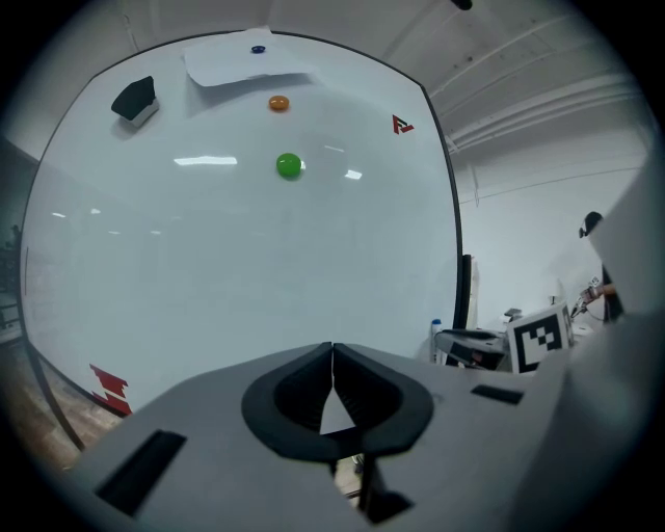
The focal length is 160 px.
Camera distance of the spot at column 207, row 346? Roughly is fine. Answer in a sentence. I'd estimate 14 cm.
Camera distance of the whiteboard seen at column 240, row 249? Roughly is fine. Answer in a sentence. I'd estimate 16 cm.
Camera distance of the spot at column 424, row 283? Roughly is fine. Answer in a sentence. I'd estimate 24 cm.
